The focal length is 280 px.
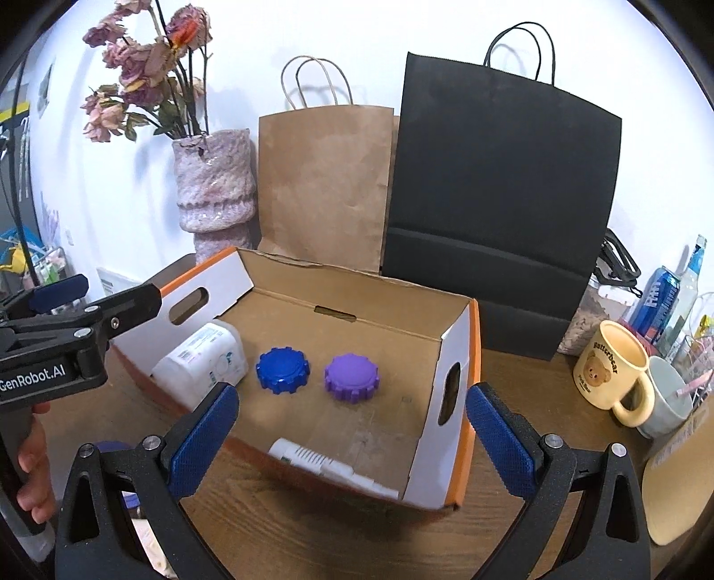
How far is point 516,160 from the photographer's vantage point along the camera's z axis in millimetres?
207

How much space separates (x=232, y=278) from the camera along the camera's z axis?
351 mm

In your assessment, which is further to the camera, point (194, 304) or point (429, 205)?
point (194, 304)

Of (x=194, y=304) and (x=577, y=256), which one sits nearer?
(x=577, y=256)

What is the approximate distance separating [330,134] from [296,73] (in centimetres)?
13.9

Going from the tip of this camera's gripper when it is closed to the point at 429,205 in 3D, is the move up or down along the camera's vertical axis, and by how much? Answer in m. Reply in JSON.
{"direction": "up", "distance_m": 0.135}

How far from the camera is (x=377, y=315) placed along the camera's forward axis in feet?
1.09

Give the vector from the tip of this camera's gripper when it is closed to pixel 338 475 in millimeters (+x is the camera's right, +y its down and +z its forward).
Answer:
(-11, 78, 27)

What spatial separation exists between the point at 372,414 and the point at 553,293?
0.24 meters

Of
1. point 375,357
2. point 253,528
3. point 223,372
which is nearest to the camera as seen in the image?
point 253,528

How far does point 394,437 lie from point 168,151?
64.7 cm

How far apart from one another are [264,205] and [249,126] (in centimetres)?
15.0

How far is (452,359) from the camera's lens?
0.818ft

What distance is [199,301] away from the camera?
0.993 ft

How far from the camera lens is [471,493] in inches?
6.52

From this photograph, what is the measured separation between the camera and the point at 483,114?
7.70 inches

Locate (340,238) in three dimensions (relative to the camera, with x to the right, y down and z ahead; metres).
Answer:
(-0.016, -0.082, 0.343)

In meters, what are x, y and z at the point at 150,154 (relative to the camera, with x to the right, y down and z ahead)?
(-0.468, -0.343, 0.432)

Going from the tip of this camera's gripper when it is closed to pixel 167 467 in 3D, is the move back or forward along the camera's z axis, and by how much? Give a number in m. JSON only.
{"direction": "back", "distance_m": 0.077}

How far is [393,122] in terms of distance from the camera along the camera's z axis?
0.28m

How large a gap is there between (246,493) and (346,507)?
0.08 metres

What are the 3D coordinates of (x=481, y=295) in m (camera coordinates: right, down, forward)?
(0.145, -0.009, 0.287)

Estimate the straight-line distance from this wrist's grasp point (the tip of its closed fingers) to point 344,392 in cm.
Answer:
11.9

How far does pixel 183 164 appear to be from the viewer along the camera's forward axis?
28.9cm

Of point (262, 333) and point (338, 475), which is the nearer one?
point (338, 475)

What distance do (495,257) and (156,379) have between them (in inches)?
13.40

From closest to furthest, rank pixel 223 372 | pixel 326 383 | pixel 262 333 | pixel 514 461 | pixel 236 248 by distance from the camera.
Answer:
1. pixel 514 461
2. pixel 223 372
3. pixel 326 383
4. pixel 262 333
5. pixel 236 248
